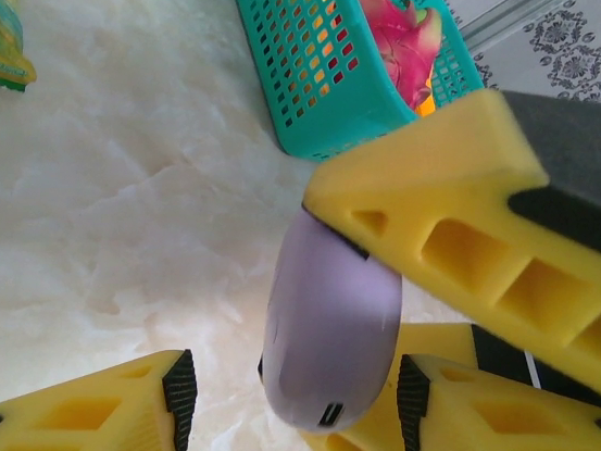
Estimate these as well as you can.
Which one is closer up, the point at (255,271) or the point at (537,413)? The point at (537,413).
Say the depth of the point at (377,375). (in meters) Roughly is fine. 0.08 metres.
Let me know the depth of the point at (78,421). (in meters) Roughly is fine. 0.07 metres.
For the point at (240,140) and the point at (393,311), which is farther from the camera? The point at (240,140).
